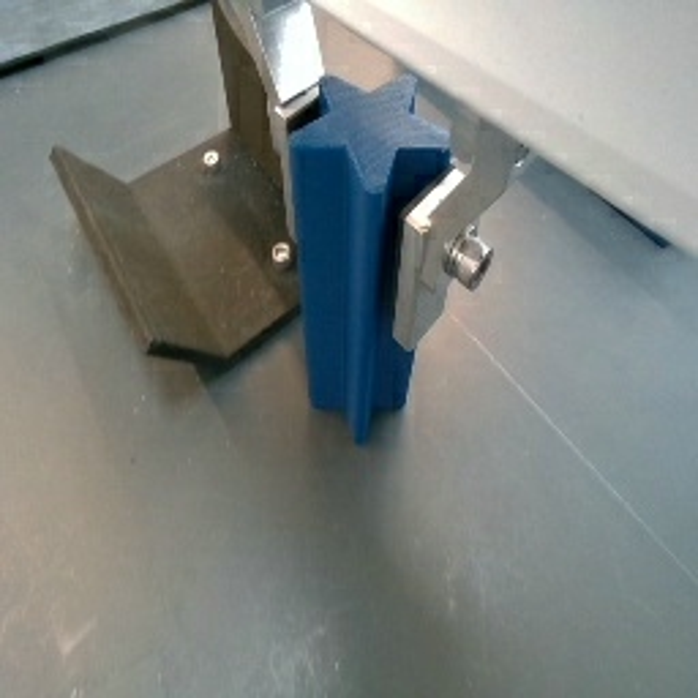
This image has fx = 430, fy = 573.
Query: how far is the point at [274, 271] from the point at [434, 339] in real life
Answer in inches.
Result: 3.3 in
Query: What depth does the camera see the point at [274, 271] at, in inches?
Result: 8.6 in
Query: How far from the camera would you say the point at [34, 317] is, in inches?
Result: 8.3 in
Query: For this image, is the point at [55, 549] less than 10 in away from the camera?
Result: Yes
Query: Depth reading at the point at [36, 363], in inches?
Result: 7.8 in
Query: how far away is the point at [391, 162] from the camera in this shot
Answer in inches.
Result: 4.3 in
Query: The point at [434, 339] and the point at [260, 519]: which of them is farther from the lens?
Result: The point at [434, 339]
